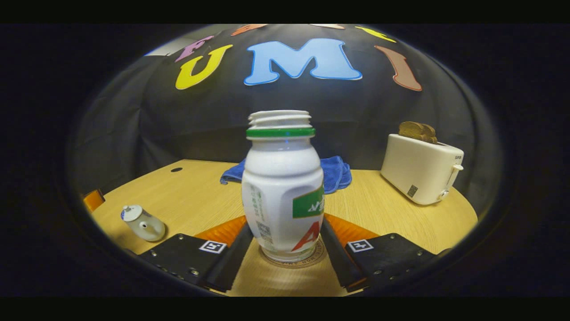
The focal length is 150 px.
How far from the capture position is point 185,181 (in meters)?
0.405

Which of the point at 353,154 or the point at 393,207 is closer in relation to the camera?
the point at 393,207

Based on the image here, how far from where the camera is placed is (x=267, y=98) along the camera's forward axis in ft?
1.323

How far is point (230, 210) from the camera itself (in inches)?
9.80

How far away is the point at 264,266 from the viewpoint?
0.136 meters

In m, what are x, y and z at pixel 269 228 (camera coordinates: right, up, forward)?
(-0.008, -0.043, 0.097)

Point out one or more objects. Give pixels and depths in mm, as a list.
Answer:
- wooden table (392, 214): 190 mm
- bottle (282, 187): 82 mm

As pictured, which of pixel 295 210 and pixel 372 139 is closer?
pixel 295 210

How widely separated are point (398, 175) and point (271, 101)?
1.375 ft

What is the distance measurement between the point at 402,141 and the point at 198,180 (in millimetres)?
549

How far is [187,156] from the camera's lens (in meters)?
0.615

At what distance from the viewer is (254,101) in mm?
421

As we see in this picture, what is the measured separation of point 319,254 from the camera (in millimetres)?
141

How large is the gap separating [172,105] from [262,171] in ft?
2.538

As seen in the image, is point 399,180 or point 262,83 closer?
point 399,180

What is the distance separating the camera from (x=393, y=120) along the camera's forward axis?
31.4cm

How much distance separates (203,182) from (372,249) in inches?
16.84

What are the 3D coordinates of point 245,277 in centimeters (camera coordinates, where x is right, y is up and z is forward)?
(-4.0, -13.0, 12.0)
